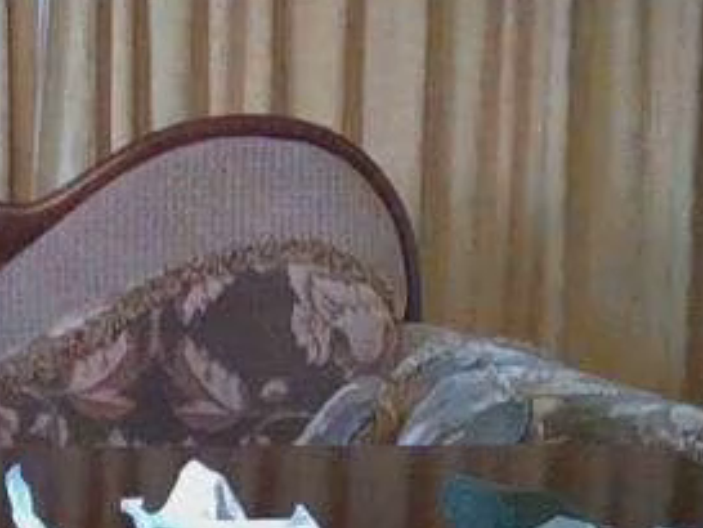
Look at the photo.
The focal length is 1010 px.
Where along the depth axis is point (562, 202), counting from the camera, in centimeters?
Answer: 249 centimeters
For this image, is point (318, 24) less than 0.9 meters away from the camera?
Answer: no
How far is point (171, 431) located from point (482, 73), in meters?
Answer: 1.37 meters
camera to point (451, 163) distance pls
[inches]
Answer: 96 inches
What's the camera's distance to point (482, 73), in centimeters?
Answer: 246 centimeters
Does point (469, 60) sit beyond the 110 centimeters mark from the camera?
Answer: yes
